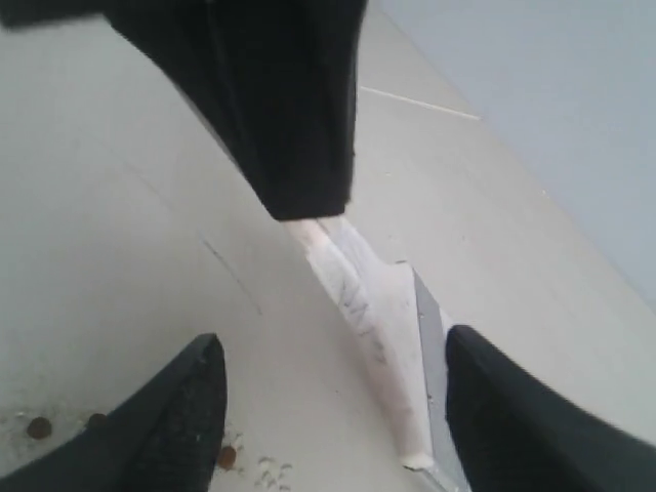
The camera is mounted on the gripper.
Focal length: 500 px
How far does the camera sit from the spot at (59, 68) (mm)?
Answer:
~418mm
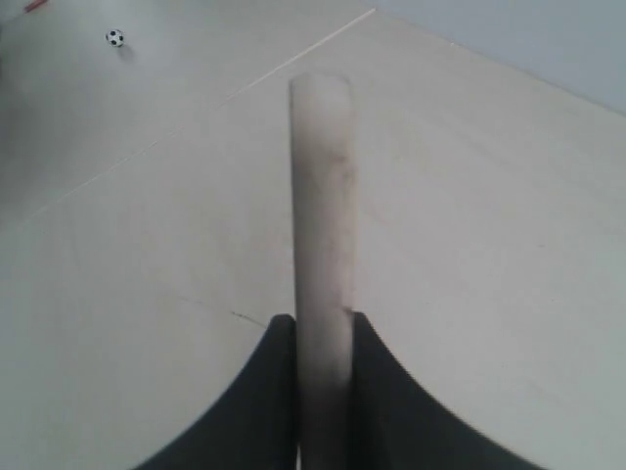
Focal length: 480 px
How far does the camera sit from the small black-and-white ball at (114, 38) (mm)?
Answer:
~1019mm
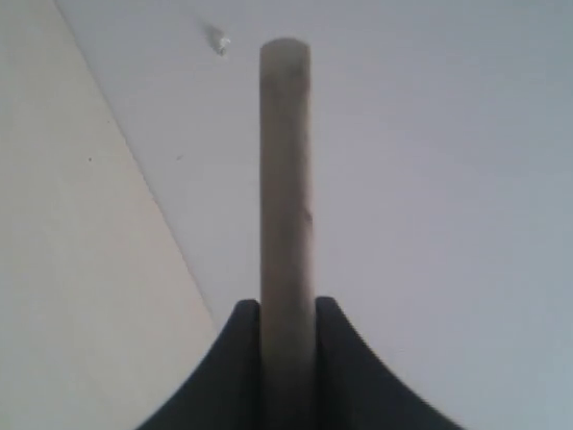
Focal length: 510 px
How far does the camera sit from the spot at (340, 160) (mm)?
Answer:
~476mm
